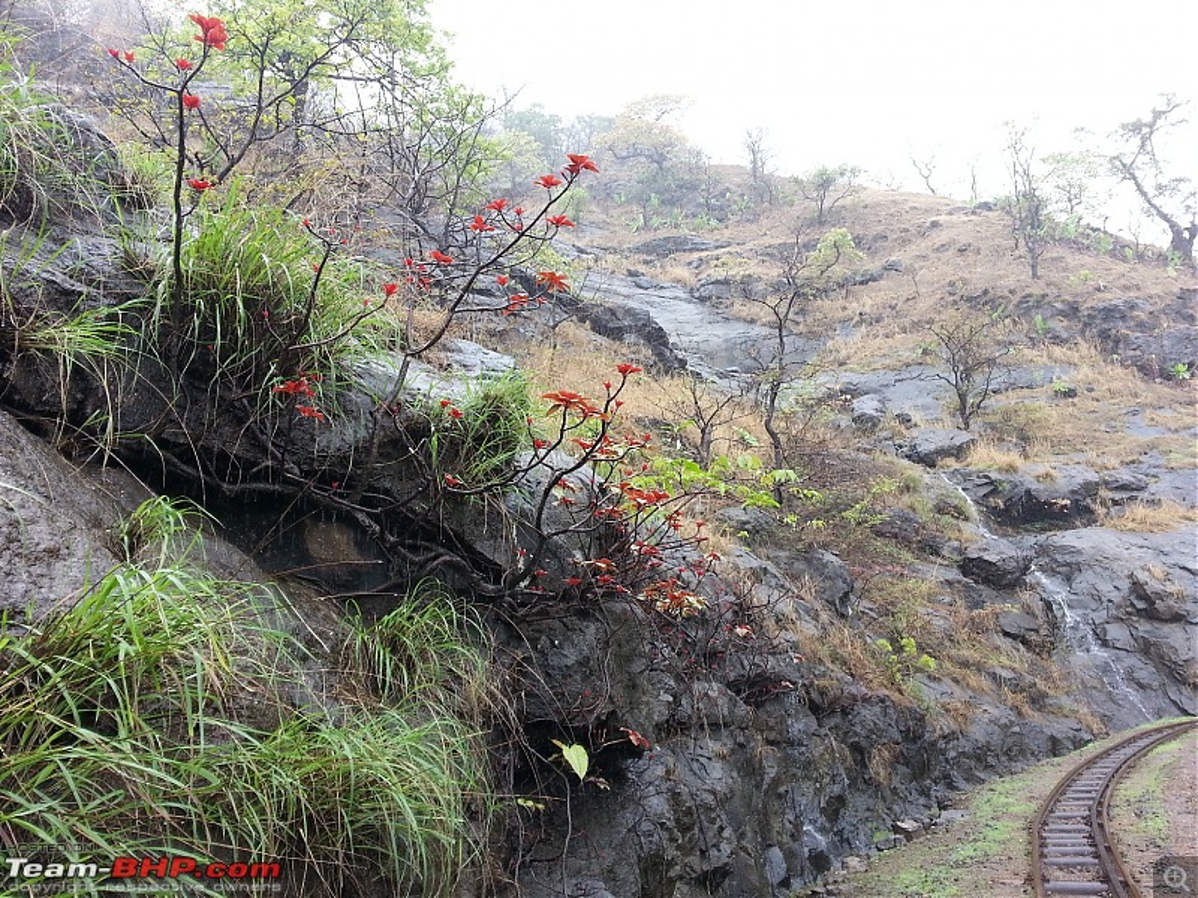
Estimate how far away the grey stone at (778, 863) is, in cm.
556.2
